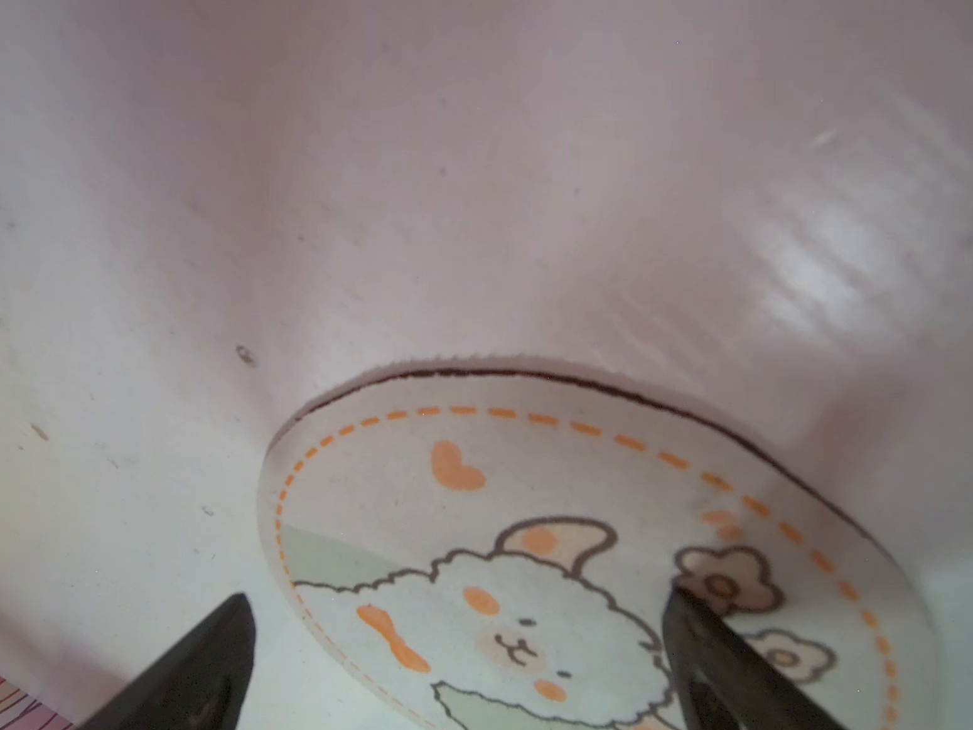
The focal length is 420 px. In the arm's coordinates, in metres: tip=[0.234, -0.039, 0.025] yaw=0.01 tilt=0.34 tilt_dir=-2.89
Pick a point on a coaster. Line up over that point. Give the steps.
Coaster: pixel (488, 513)
Where the gripper would land: (490, 555)
Error right in the picture ≈ -0.001 m
Error up in the picture ≈ 0.014 m
Picture right, in the arm's axes = (cos(yaw), sin(yaw)) = (cos(0.01), sin(0.01)) = (1.000, 0.010)
Picture up, in the arm's axes = (-sin(yaw), cos(yaw)) = (-0.010, 1.000)
Move = error right × picture right + error up × picture up = -0.001 × (1.000, 0.010) + 0.014 × (-0.010, 1.000) = (-0.001, 0.014) m
Target = tip + move = (0.234, -0.039) + (-0.001, 0.014) = (0.233, -0.025) m
Length of the move = √((-0.001)² + 0.014²) = 0.014 m
Lined up to begin with (within 0.02 m)? 0.014 < 0.02, so yes
